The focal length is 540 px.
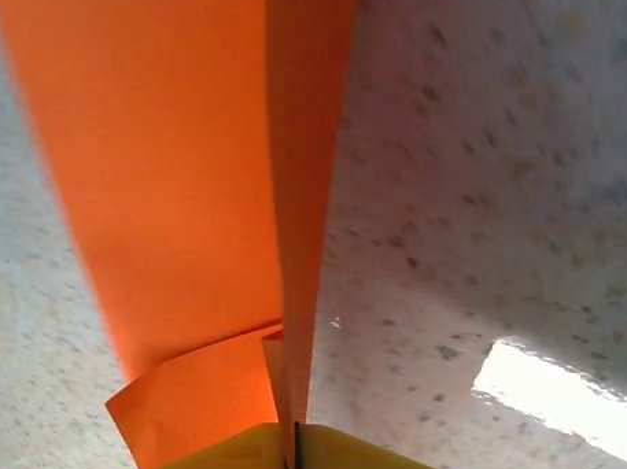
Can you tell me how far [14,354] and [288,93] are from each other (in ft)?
0.737

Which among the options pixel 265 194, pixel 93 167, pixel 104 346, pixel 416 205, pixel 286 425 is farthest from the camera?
pixel 104 346

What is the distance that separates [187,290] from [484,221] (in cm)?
9.4

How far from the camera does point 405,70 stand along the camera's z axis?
0.359 ft

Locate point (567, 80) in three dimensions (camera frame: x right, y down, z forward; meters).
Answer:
(0.043, -0.026, 0.093)

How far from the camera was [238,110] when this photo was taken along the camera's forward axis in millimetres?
135

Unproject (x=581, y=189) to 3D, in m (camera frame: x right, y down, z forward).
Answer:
(0.046, -0.008, 0.096)

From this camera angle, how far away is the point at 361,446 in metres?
0.078

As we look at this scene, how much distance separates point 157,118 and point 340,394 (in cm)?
9.0

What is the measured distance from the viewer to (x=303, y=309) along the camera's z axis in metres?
0.137

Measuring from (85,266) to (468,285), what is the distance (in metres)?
0.143

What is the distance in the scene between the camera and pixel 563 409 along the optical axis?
0.106 meters

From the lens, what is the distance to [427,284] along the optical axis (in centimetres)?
11.8

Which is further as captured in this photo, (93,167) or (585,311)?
(93,167)

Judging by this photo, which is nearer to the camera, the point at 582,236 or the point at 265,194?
the point at 582,236

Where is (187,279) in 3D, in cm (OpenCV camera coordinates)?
(-3.9, 1.4, 16.2)

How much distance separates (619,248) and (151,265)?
12.9 centimetres

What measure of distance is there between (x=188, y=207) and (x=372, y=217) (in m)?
0.058

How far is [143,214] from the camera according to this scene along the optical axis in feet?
0.538

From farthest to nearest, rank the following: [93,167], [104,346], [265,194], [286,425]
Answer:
[104,346] → [93,167] → [265,194] → [286,425]

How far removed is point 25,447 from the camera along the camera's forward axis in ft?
0.949

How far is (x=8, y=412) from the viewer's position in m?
0.291
